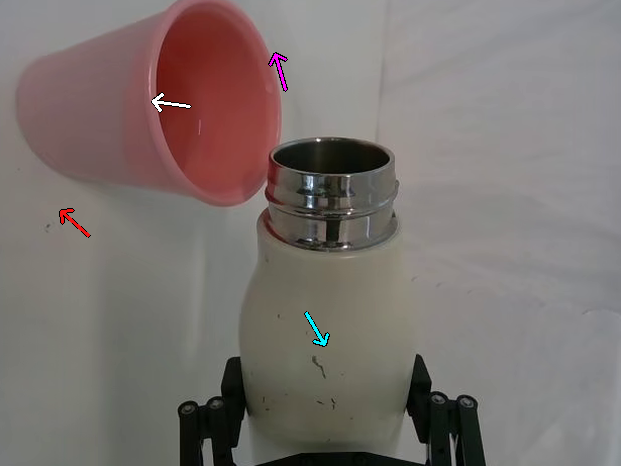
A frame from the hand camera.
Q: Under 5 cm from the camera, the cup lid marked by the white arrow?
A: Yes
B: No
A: B
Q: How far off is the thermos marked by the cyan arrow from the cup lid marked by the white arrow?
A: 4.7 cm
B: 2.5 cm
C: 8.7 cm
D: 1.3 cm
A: C
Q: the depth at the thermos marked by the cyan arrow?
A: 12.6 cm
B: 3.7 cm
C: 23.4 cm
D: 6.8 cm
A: A
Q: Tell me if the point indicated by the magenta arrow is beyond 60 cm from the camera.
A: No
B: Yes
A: A
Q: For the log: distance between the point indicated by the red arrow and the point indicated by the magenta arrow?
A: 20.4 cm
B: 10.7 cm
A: A
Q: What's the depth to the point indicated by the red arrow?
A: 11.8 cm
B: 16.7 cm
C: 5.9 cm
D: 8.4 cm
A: B
